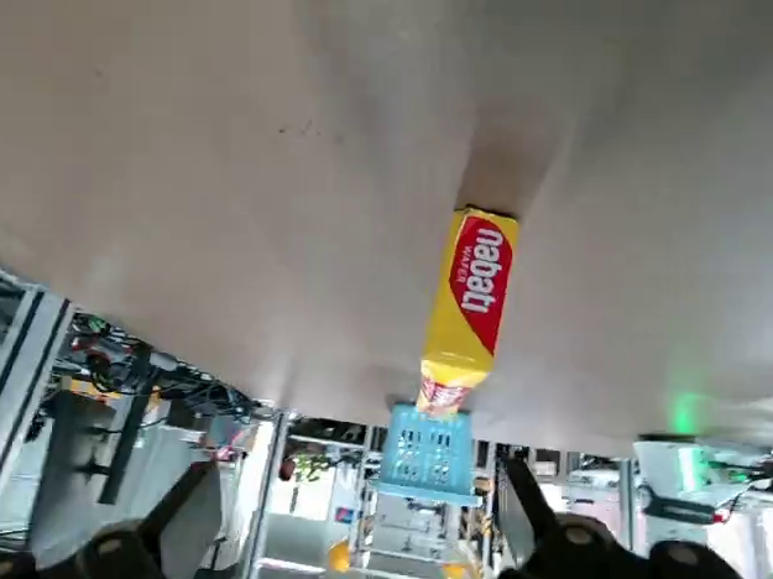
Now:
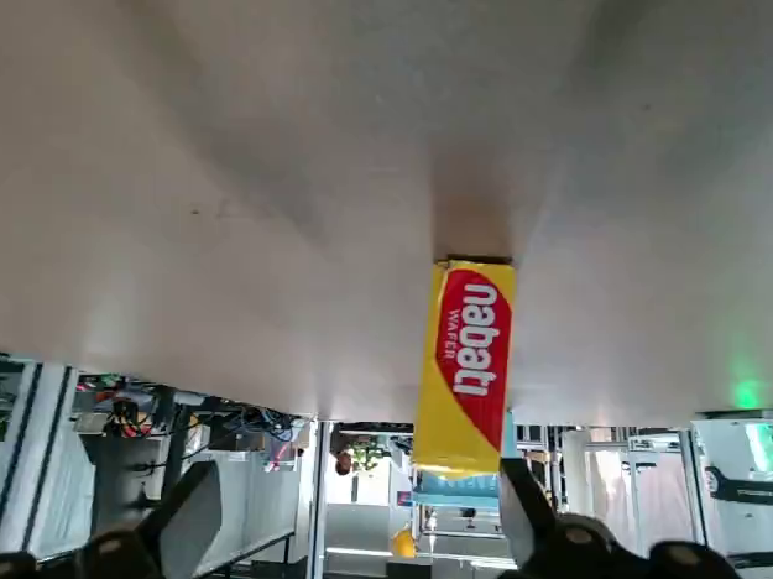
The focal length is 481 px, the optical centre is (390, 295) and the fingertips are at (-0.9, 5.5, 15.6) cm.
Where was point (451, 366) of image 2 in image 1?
[461, 288]
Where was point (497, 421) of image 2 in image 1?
[492, 333]
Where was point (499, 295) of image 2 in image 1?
[504, 239]
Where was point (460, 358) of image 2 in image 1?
[469, 282]
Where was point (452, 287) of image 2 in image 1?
[468, 228]
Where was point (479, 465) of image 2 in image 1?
[475, 365]
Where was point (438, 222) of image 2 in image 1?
[469, 168]
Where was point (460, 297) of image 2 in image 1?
[474, 237]
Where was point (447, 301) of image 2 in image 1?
[463, 238]
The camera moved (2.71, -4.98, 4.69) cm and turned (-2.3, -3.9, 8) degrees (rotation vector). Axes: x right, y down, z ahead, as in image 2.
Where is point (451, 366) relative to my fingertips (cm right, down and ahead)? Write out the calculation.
Same point in image 1: (461, 288)
Lens distortion: small
Corrected for the turn = (461, 288) rotated by (2.3, 3.9, -8) degrees = (492, 256)
Disparity in y = 256 - 366 = -110 px
Pixels from centre = 256 - 295 = -39 px
Depth = (focal length · move down - pixels from centre · move ahead) / disparity = (481 · (-4.98) - (-39) · 4.69) / (-110) = (-2395.38 - (-182.91)) / (-110) = -2212.47 / (-110) = 20.1 cm
Right of the camera = (x - centre x) · depth / focal length = (451 - 390) · 20.1 / 481 = 2.5 cm
Down from the camera = (y - centre y) · depth / focal length = (366 - 295) · 20.1 / 481 = 3.0 cm
From the fingertips = (right, down, depth) - fingertips = (2.5, 3.0, 20.1) - (-0.9, 5.5, 15.6) = (3.4, -2.5, 4.5) cm
Between the fingers? no
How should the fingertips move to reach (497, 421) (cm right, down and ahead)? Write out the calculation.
Same point in image 1: (492, 333)
Lens distortion: small
Corrected for the turn = (492, 333) rotated by (2.3, 3.9, -8) degrees = (529, 297)
Disparity in y = 297 - 421 = -124 px
Pixels from centre = 297 - 295 = 2 px
Depth = (focal length · move down - pixels from centre · move ahead) / disparity = (481 · (-4.98) - 2 · 4.69) / (-124) = (-2395.38 - 9.38) / (-124) = -2404.76 / (-124) = 19.4 cm
Right of the camera = (x - centre x) · depth / focal length = (497 - 390) · 19.4 / 481 = 4.3 cm
Down from the camera = (y - centre y) · depth / focal length = (421 - 295) · 19.4 / 481 = 5.1 cm
From the fingertips = (right, down, depth) - fingertips = (4.3, 5.1, 19.4) - (-0.9, 5.5, 15.6) = (5.2, -0.4, 3.8) cm
Between the fingers? no
